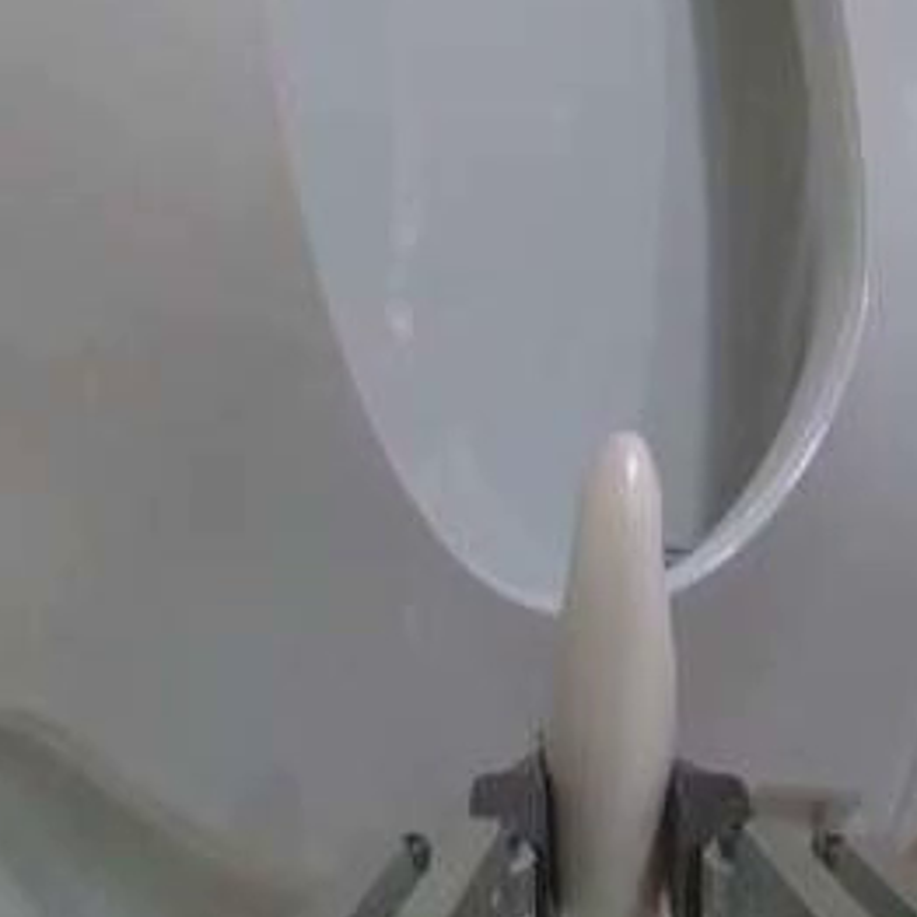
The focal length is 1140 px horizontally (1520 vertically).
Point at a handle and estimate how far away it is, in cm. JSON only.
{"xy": [614, 596], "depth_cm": 19.4}
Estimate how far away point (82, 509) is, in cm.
21.5
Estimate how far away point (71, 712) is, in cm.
22.6
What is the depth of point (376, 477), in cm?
24.8
